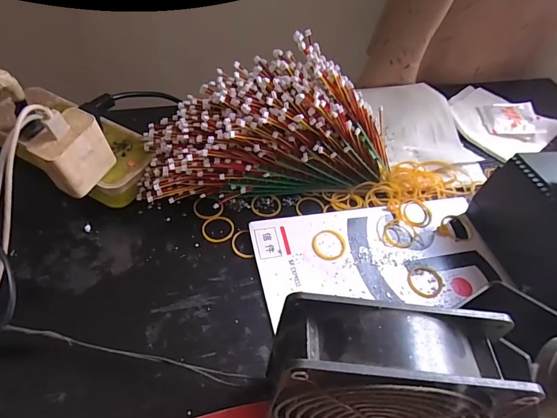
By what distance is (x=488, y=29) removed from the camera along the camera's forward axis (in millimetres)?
510

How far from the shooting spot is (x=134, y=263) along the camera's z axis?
0.321 m

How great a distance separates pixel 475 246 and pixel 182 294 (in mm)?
288

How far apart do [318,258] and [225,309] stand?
97 millimetres

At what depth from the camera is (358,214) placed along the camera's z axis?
0.381 m

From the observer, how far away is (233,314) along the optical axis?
30.4cm

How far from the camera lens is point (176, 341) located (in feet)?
0.929

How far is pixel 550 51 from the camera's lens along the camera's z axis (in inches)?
22.06

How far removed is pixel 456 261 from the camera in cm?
37.2

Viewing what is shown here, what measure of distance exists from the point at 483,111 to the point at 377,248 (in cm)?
29.0

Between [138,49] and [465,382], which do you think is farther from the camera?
[138,49]

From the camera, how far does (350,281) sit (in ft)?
1.106

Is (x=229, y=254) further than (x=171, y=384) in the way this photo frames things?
Yes

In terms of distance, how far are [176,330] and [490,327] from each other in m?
0.213

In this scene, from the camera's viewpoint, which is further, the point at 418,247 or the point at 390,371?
the point at 418,247

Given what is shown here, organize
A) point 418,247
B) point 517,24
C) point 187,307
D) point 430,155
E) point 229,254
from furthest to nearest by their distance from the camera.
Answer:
1. point 517,24
2. point 430,155
3. point 418,247
4. point 229,254
5. point 187,307

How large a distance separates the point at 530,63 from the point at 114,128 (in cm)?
57.4

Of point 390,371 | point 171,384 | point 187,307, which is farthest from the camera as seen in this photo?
point 187,307

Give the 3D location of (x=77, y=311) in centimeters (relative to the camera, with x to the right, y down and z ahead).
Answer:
(-15.8, 8.1, 28.2)

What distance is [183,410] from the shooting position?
0.255 metres

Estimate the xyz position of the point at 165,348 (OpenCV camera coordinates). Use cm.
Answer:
(-8.6, 10.7, 27.8)

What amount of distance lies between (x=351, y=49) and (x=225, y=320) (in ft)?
2.307

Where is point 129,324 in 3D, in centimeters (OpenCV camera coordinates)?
(-11.7, 9.1, 28.5)
